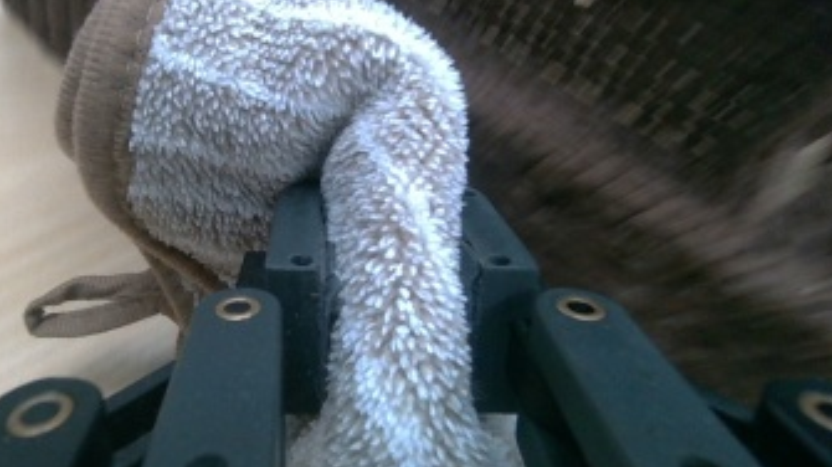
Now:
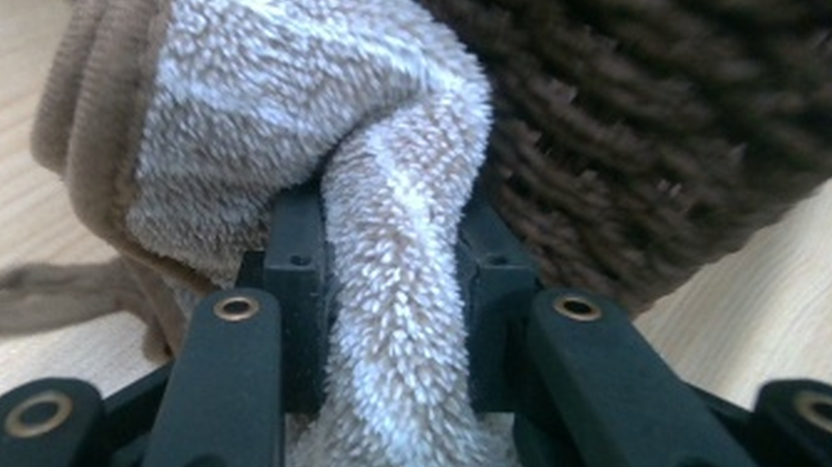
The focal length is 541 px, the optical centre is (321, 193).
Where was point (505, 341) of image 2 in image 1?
on the gripper
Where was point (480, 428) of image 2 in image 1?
moved
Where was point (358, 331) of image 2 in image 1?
moved
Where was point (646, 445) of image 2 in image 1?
on the gripper
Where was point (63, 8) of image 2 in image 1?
hidden
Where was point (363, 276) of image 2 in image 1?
moved
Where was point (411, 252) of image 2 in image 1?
moved
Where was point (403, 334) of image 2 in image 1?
moved
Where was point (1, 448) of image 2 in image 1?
on the gripper
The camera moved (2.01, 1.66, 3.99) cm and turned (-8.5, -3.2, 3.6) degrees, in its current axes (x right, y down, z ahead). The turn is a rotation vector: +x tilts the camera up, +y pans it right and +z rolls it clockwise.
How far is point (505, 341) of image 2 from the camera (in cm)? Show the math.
In image 1: it moves with the camera, so can't triangulate
Depth ≈ 7.9 cm
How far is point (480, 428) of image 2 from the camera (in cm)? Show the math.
In image 1: it moved, so can't triangulate
Depth ≈ 7.4 cm
